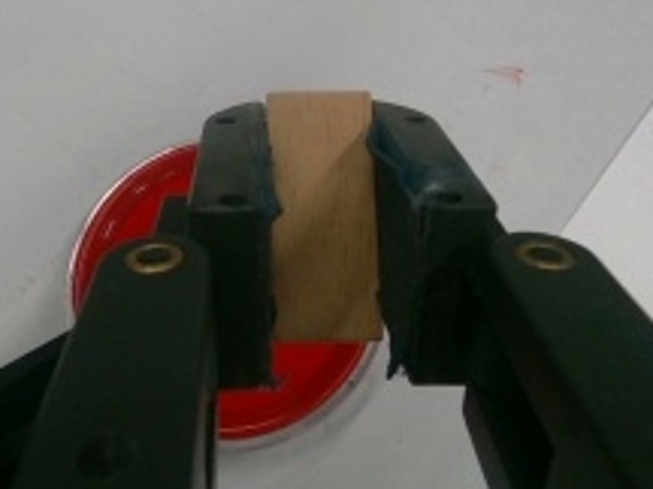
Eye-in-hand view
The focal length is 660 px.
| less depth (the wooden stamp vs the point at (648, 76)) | The wooden stamp. |
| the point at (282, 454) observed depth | 16.6 cm. |
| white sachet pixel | Not in view. |
